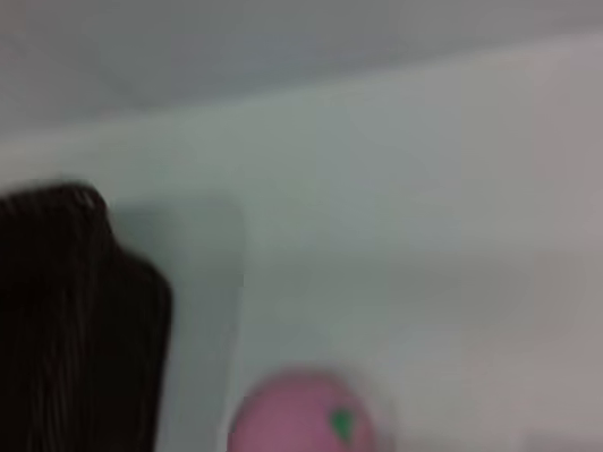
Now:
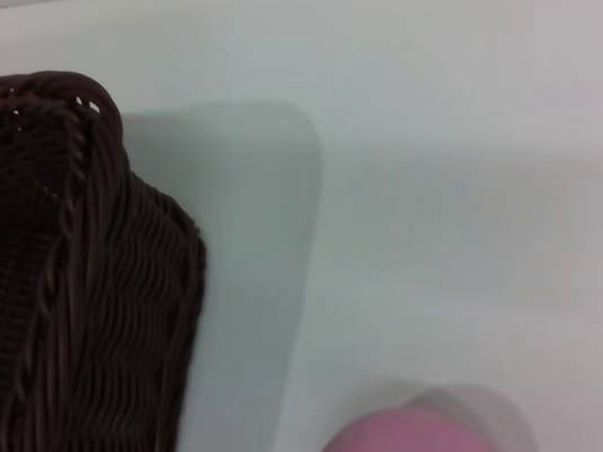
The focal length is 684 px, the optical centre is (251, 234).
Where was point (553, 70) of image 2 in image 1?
[404, 152]
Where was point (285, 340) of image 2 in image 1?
[238, 357]
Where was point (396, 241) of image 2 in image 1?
[310, 278]
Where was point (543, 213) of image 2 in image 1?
[402, 248]
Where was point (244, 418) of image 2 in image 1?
[211, 418]
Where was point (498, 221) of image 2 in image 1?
[374, 256]
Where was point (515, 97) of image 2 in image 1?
[381, 172]
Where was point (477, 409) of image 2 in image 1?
[367, 385]
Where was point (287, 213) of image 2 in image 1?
[235, 266]
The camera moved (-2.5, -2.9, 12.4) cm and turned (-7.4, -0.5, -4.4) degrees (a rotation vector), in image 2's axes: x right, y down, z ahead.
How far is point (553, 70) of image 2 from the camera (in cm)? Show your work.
Same point in image 1: (404, 152)
Lens distortion: small
Corrected for the turn = (404, 152) rotated by (7.4, 0.5, 4.4) degrees = (423, 73)
Parallax in x = 423 - 553 = -130 px
Pixels from centre = 423 - 251 = 172 px
Depth = (focal length * move right - pixels from centre * move ahead) / parallax = (684 * (-2.5) - 172 * 12.4) / (-130) = (-1710 - 2132.8) / (-130) = -3842.8 / (-130) = 29.6 cm
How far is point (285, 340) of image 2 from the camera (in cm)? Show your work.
Same point in image 1: (238, 357)
Lens distortion: small
Corrected for the turn = (238, 357) rotated by (7.4, 0.5, 4.4) degrees = (238, 266)
Parallax in y = 266 - 340 = -74 px
Pixels from centre = 266 - 234 = 32 px
Depth = (focal length * move down - pixels from centre * move ahead) / parallax = (684 * (-2.9) - 32 * 12.4) / (-74) = (-1983.6 - 396.8) / (-74) = -2380.4 / (-74) = 32.2 cm
